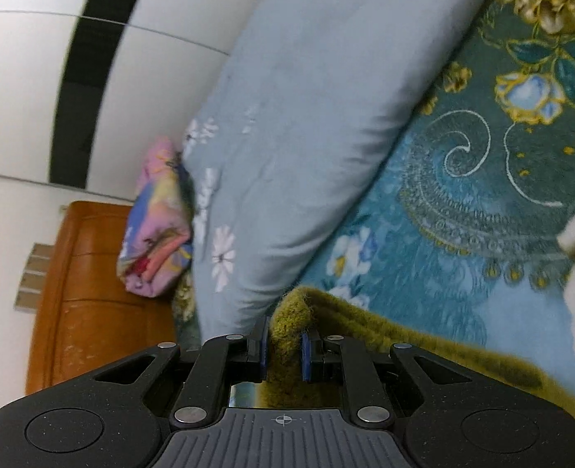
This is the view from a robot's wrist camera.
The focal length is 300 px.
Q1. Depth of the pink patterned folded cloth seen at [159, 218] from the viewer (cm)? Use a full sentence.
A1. The pink patterned folded cloth seen at [159, 218] lies at roughly 108.0 centimeters from the camera.

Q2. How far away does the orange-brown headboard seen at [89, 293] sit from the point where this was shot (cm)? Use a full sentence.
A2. The distance between the lens and the orange-brown headboard seen at [89, 293] is 110.9 centimeters.

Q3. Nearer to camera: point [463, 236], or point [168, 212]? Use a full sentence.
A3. Between point [463, 236] and point [168, 212], the one more in the foreground is point [463, 236].

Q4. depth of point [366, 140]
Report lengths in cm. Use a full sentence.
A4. The distance from the camera to point [366, 140] is 38.1 centimeters.

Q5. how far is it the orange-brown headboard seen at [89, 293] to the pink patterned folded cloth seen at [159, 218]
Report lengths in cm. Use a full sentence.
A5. The straight-line distance between the orange-brown headboard seen at [89, 293] and the pink patterned folded cloth seen at [159, 218] is 48.0 centimeters.

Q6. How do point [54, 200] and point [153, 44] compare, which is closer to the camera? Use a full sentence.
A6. Looking at point [54, 200] and point [153, 44], the camera sits closer to point [153, 44].

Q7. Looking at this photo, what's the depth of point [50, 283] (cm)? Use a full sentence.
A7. Seen from the camera, point [50, 283] lies at a depth of 107.6 centimeters.

